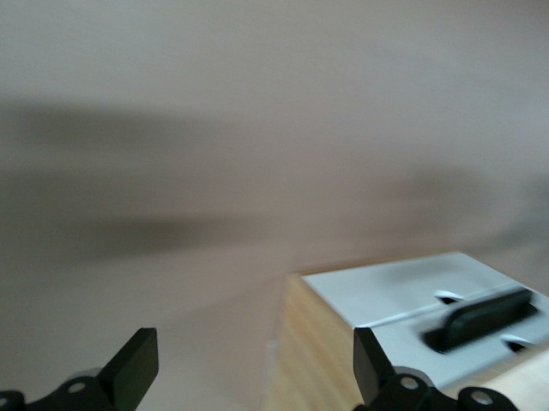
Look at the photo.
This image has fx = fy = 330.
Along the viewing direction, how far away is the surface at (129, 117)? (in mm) 261 mm.
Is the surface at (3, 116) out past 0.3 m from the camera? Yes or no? No.
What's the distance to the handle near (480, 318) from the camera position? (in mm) 331 mm.
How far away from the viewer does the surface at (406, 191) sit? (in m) 0.455 m.
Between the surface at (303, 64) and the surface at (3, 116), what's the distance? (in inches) 9.5 in.
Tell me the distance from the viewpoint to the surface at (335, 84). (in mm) 338 mm.
